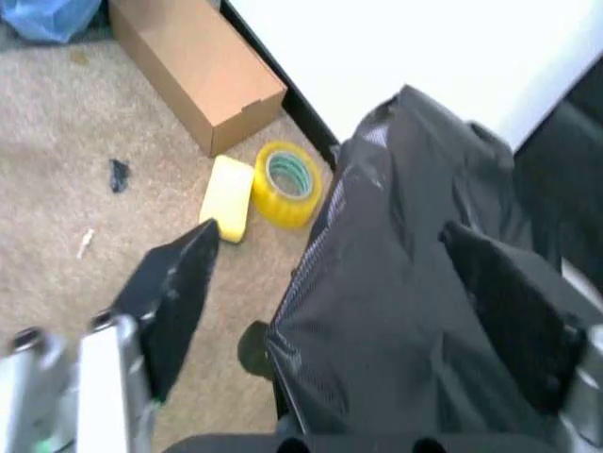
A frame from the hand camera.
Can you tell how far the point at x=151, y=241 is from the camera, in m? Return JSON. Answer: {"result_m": 0.437}
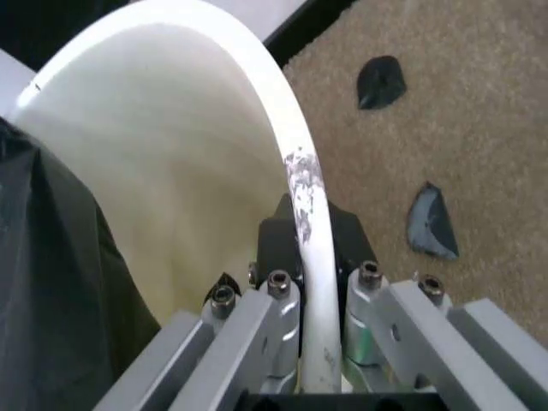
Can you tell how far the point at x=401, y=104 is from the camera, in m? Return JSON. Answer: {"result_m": 0.365}
